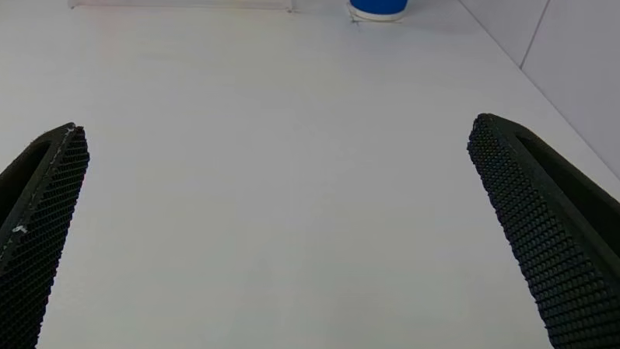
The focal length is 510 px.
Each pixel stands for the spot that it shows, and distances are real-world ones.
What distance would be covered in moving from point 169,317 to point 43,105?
219mm

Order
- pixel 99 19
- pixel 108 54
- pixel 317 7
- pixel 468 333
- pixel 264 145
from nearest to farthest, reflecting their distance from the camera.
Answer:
pixel 468 333, pixel 264 145, pixel 108 54, pixel 99 19, pixel 317 7

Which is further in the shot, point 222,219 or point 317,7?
point 317,7

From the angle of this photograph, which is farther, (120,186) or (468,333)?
(120,186)

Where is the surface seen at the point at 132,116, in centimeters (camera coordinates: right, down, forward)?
(-13.3, -4.4, 36.3)

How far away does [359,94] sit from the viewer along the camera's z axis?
1.377 ft

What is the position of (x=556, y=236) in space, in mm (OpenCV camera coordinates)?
(44, 11, 98)

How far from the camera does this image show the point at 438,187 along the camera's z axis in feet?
1.115

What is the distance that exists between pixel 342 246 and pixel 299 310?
51mm

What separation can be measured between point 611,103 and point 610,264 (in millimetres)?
336

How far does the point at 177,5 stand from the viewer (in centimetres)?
52.2

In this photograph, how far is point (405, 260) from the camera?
28.9 cm

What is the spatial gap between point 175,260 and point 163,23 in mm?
304

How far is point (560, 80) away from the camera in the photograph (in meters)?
0.429

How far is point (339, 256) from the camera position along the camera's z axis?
11.20 inches

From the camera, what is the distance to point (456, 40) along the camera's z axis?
517mm

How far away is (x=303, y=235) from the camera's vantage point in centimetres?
29.3

